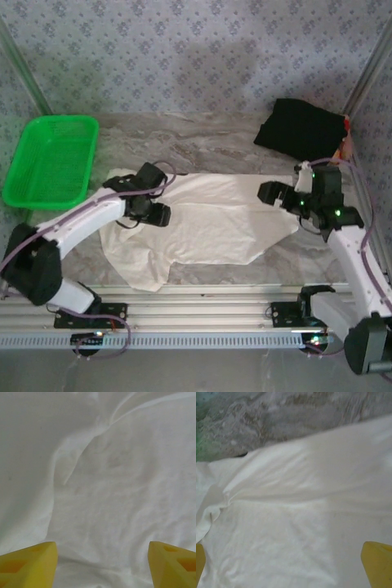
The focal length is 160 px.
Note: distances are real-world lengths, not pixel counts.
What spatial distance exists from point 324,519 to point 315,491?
52 mm

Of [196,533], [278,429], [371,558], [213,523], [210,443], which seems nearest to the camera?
[371,558]

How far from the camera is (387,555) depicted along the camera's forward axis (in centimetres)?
7.6

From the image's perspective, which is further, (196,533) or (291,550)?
(196,533)

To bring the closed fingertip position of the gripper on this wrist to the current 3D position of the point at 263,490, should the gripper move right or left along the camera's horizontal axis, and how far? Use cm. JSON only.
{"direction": "left", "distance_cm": 6.3}

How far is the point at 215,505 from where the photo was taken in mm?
441

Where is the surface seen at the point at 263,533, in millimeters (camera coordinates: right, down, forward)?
(-63, 90, 327)

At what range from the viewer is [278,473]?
0.340 meters

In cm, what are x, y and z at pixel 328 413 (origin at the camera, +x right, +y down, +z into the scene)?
(6.6, -14.6, 30.9)

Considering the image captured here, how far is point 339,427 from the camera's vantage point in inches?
11.47

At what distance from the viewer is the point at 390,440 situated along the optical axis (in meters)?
0.243

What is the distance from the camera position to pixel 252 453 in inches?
15.84

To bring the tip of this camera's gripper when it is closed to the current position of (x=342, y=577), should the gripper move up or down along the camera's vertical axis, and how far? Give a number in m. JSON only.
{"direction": "down", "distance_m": 0.092}

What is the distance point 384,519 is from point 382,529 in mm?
14

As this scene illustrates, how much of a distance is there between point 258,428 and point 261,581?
358 millimetres

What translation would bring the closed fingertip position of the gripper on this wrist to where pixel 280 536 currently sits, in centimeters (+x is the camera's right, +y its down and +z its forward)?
(-2.1, 5.4, 21.2)

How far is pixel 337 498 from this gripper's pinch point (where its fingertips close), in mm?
189

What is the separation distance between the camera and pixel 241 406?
0.479 meters

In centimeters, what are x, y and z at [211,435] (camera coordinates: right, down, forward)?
(-29.7, -19.8, 54.9)

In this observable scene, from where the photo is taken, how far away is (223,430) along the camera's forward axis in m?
0.511

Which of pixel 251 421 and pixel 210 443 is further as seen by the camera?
pixel 210 443

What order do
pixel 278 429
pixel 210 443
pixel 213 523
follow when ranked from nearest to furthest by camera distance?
pixel 278 429, pixel 213 523, pixel 210 443

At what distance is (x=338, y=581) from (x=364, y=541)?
7.0cm

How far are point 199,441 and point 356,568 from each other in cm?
65.2

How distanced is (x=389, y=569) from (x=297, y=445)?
0.287 metres

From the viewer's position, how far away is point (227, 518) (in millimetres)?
401
